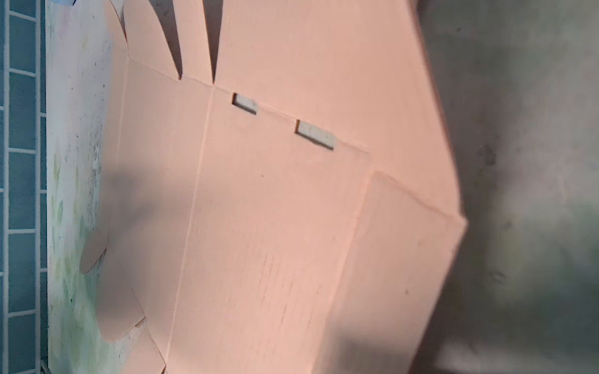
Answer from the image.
<question>delta depth the spot at pixel (7, 280) vs the spot at pixel (164, 16)? Don't use digits.</question>
<answer>thirty-nine centimetres</answer>
<question>Is the spot at pixel (56, 308) farther from the camera than the spot at pixel (90, 188)?</question>
<answer>yep</answer>
<question>Distance of the spot at pixel (90, 188) relative to the spot at pixel (382, 266)? Don't use digits.</question>
<answer>thirty-six centimetres</answer>
<question>Which of the spot at pixel (382, 266) and the spot at pixel (39, 35) is at the greater distance from the camera?</question>
<answer>the spot at pixel (39, 35)</answer>
